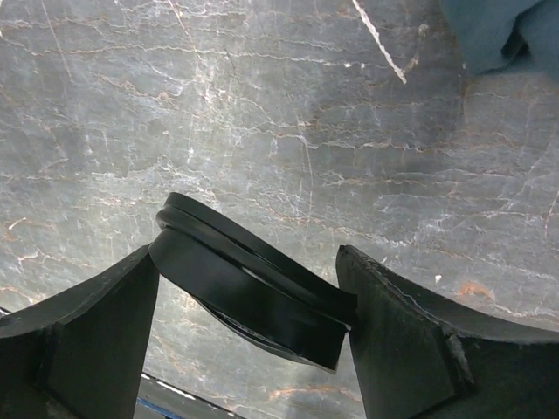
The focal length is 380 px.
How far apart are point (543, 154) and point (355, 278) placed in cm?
12.2

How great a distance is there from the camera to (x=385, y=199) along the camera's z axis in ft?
0.712

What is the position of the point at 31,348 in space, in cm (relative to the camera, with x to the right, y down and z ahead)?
(-4.1, 2.3, 5.9)

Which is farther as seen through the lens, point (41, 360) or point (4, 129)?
point (4, 129)

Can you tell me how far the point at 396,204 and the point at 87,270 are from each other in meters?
0.272

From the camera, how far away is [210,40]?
193 mm

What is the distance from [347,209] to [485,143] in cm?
7.8

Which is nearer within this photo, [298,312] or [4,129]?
[298,312]

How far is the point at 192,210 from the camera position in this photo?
12.4cm

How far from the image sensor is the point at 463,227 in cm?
21.4

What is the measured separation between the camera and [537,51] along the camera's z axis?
0.132 metres

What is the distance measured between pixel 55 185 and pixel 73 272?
0.326 ft

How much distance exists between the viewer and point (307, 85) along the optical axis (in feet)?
0.634

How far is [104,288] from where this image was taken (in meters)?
0.094

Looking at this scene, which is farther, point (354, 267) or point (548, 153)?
point (548, 153)

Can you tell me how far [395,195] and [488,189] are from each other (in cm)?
4.5

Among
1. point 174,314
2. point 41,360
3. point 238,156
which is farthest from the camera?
point 174,314

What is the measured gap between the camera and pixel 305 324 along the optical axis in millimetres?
116

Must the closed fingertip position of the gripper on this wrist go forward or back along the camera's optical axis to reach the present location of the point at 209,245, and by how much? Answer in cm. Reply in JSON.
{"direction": "back", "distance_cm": 3.1}

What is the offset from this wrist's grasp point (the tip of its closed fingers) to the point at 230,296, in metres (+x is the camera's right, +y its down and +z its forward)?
(-0.003, 0.009, -0.034)

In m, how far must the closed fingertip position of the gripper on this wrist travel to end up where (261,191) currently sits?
0.091

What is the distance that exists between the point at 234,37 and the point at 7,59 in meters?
0.159

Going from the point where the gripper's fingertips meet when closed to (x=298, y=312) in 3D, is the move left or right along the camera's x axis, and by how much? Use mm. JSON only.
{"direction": "right", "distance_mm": 18}

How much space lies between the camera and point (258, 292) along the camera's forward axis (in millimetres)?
115

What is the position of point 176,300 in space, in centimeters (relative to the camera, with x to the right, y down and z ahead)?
(-8.9, 7.9, 31.9)

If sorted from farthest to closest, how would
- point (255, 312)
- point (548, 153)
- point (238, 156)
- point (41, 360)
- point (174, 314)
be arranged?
1. point (174, 314)
2. point (238, 156)
3. point (548, 153)
4. point (255, 312)
5. point (41, 360)

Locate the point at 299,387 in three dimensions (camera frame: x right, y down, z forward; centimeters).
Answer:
(1.7, 16.0, 33.9)
